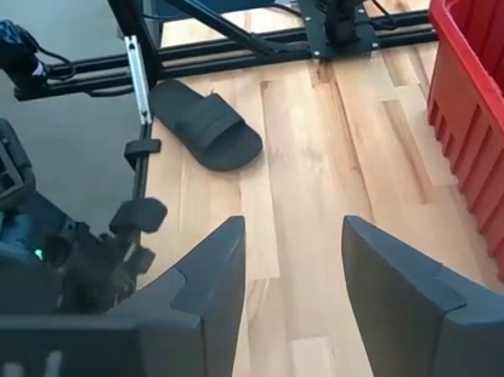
What width must the gripper clear to close on the strap located at (211, 116)?

Around 92 mm across.

How much distance separates the camera from the strap located at (211, 116)?

That's 628 mm.

